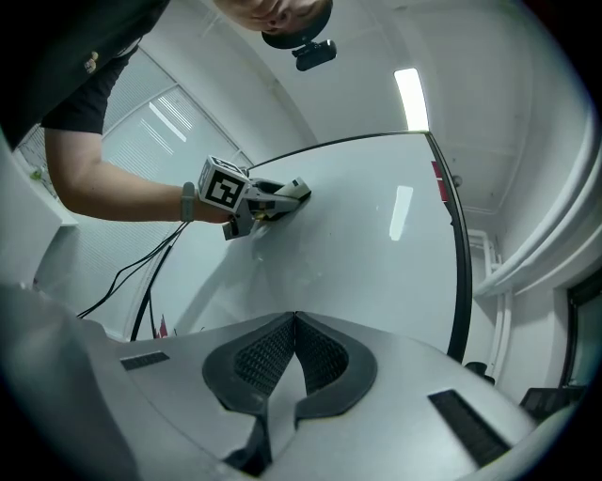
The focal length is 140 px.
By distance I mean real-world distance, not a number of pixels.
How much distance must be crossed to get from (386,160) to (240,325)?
37.3cm

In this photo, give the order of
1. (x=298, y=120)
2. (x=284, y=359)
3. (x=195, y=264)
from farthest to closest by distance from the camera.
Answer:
1. (x=298, y=120)
2. (x=195, y=264)
3. (x=284, y=359)

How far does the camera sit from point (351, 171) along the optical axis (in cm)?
29.4

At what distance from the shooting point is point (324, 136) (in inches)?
60.86

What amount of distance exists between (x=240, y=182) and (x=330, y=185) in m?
0.187

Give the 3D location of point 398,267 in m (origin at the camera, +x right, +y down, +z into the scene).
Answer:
(0.119, 0.034, 0.154)

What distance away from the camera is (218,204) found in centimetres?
21.8

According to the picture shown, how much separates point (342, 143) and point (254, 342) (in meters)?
0.498

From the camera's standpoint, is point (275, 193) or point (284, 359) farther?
point (275, 193)

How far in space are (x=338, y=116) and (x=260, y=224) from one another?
169.4 cm

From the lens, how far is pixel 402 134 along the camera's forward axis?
0.286 metres

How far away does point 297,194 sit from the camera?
29.9 cm

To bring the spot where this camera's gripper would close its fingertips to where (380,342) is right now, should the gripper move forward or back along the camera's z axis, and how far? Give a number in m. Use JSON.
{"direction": "back", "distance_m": 0.049}

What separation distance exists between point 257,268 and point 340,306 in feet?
0.552

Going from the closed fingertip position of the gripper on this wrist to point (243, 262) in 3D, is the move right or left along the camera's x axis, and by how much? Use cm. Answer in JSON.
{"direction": "left", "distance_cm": 12.0}

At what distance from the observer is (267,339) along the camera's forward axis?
6.9 cm

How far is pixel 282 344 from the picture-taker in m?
0.082

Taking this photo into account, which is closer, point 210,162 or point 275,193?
point 210,162

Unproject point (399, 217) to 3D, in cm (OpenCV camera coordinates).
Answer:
(14.6, -3.3, 18.7)

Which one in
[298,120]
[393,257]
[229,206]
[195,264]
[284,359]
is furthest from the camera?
[298,120]

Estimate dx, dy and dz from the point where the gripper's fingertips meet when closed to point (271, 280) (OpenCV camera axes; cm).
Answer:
(-4.5, 1.6, 12.7)

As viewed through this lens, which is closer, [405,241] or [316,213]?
[405,241]

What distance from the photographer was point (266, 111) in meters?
1.299

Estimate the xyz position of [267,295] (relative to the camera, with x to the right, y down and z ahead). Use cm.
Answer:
(-5.6, 9.1, 21.9)

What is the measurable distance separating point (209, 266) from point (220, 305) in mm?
144

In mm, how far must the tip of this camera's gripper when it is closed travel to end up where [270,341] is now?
37

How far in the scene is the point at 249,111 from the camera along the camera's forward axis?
117.4 centimetres
